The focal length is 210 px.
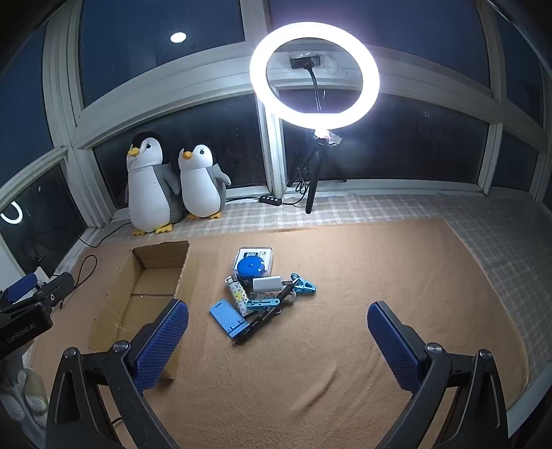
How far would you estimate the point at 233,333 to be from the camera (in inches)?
12.17

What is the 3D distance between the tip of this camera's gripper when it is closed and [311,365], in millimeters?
199

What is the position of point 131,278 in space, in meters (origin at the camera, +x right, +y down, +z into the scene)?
(-0.326, 0.087, 0.390)

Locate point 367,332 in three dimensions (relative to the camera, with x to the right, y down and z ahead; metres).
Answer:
(0.141, 0.144, 0.289)

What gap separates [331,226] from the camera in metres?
0.501

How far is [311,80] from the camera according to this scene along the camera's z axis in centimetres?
40.2

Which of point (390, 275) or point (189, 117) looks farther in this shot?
point (189, 117)

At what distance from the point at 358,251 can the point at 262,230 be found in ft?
0.752

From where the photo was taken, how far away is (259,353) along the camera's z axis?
285 millimetres

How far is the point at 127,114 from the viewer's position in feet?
1.383

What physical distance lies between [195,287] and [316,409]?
1.009 ft

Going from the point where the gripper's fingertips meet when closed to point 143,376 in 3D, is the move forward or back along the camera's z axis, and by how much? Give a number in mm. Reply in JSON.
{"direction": "back", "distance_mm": 71}

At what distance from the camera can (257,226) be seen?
532 millimetres

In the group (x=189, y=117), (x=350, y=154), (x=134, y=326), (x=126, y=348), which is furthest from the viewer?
(x=350, y=154)

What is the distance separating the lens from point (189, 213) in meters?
0.621

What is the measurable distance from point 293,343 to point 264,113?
0.520 meters

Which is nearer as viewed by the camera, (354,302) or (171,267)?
(354,302)

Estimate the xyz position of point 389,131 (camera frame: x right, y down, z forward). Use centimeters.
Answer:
(34.4, -33.1, 52.8)

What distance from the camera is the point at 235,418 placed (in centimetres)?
20.6

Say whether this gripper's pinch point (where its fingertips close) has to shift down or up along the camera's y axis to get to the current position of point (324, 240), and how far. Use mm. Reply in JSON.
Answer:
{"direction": "up", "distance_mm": 34}

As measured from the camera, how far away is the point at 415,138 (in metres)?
0.529

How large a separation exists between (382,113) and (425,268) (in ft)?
1.481

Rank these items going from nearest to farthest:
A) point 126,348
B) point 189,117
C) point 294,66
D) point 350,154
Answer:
1. point 126,348
2. point 294,66
3. point 189,117
4. point 350,154

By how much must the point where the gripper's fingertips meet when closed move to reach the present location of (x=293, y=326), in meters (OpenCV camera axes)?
(0.025, 0.100, 0.186)

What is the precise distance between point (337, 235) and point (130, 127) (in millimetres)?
690

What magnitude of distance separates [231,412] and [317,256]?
326mm
